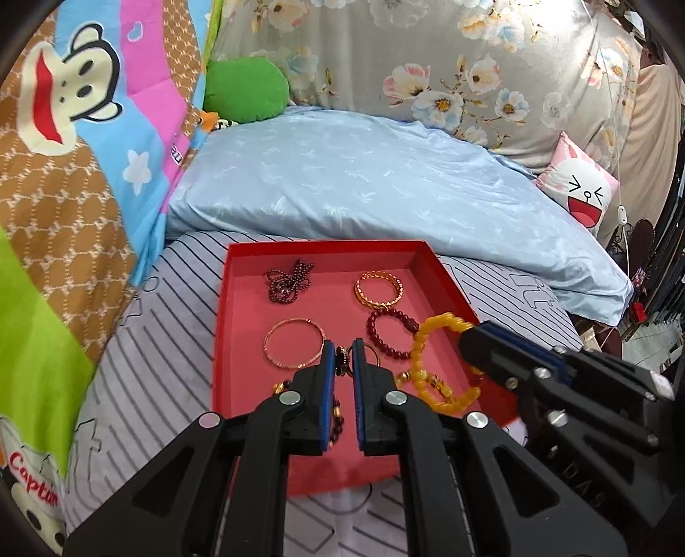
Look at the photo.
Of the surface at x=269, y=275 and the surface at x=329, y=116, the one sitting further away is the surface at x=329, y=116.
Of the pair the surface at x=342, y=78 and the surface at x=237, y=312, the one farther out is the surface at x=342, y=78.
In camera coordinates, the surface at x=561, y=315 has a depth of 338 mm.
